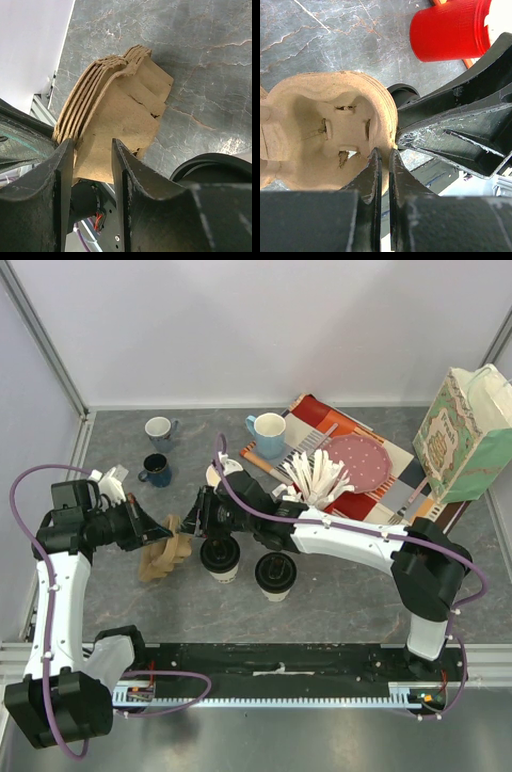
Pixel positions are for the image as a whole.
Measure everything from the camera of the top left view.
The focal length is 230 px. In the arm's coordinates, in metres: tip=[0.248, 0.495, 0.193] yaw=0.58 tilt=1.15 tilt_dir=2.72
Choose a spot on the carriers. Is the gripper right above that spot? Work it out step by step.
Carriers: pixel (115, 105)
Spot straight below the gripper: (134, 138)
Error right in the image ≈ -0.002 m
Error up in the image ≈ 0.025 m
Image right, in the arm's axes = (cos(yaw), sin(yaw)) = (cos(0.58), sin(0.58)) = (0.836, 0.548)
Image up, in the arm's axes = (-sin(yaw), cos(yaw)) = (-0.548, 0.836)
Move = error right × image right + error up × image up = -0.002 × (0.836, 0.548) + 0.025 × (-0.548, 0.836) = (-0.015, 0.020) m
Target = tip + move = (0.248, 0.495) + (-0.015, 0.020) = (0.233, 0.515) m
Distance to move = √((-0.015)² + 0.020²) = 0.025 m
Lined up (within 0.02 m)? 0.025 ≥ 0.02, so no
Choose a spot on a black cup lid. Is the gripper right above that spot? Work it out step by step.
Black cup lid: pixel (226, 166)
Spot straight below the gripper: (134, 138)
Error right in the image ≈ 0.057 m
Error up in the image ≈ -0.015 m
Image right, in the arm's axes = (cos(yaw), sin(yaw)) = (cos(0.58), sin(0.58)) = (0.836, 0.548)
Image up, in the arm's axes = (-sin(yaw), cos(yaw)) = (-0.548, 0.836)
Move = error right × image right + error up × image up = 0.057 × (0.836, 0.548) + (-0.015) × (-0.548, 0.836) = (0.056, 0.019) m
Target = tip + move = (0.248, 0.495) + (0.056, 0.019) = (0.304, 0.514) m
Distance to move = √(0.056² + 0.019²) = 0.059 m
Lined up (within 0.02 m)? 0.059 ≥ 0.02, so no
